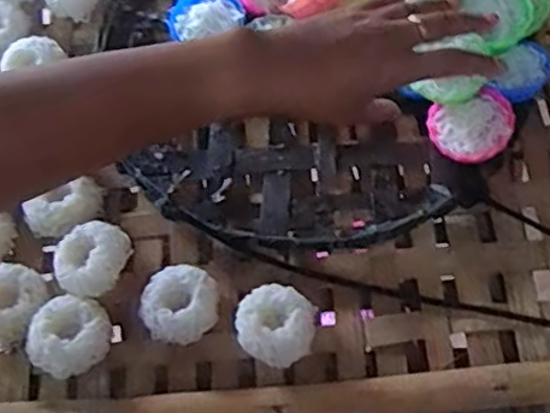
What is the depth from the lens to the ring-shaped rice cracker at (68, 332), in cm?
46.0
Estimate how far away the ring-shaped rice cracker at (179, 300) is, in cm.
47.5
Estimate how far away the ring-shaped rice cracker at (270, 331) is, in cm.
46.4
